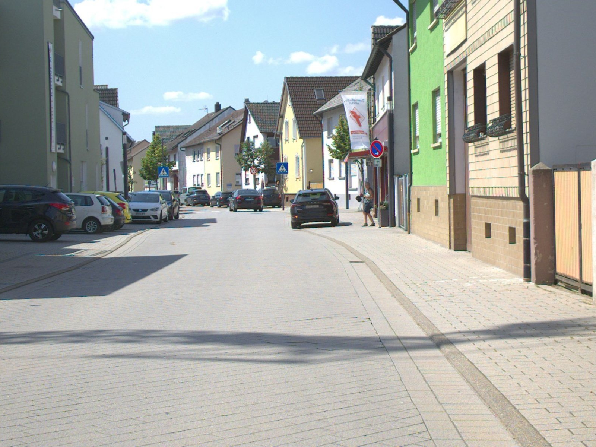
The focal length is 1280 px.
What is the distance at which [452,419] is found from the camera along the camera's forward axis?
8.13 m

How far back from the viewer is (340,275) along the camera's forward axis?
2210 centimetres

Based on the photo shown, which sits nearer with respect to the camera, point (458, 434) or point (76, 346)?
point (458, 434)

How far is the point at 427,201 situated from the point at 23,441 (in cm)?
2882

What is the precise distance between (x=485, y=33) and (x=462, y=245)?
6.34 m

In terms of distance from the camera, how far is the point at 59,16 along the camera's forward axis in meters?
54.3

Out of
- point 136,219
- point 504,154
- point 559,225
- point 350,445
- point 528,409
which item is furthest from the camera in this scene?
point 136,219

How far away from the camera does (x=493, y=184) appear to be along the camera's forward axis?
2323 cm

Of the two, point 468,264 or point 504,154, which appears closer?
point 504,154

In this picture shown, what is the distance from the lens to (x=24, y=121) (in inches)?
2114

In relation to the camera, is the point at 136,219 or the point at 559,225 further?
the point at 136,219

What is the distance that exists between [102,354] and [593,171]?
750cm

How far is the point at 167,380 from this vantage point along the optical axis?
9.71 meters

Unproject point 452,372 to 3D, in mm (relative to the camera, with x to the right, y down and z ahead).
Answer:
(1255, 1203, 10414)

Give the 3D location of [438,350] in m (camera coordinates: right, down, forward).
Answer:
(1.28, 1.15, 11.68)

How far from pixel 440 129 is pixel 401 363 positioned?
22121mm

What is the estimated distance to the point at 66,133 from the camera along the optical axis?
55.0 meters

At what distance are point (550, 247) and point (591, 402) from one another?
958cm

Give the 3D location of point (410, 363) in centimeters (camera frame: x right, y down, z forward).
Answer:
(95, 117, 1077)

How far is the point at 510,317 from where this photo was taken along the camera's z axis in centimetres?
1403

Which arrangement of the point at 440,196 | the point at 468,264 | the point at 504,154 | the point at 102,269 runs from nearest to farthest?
the point at 504,154
the point at 468,264
the point at 102,269
the point at 440,196

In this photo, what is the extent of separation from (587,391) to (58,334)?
6.09 metres

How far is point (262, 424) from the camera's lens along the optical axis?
7.99 m
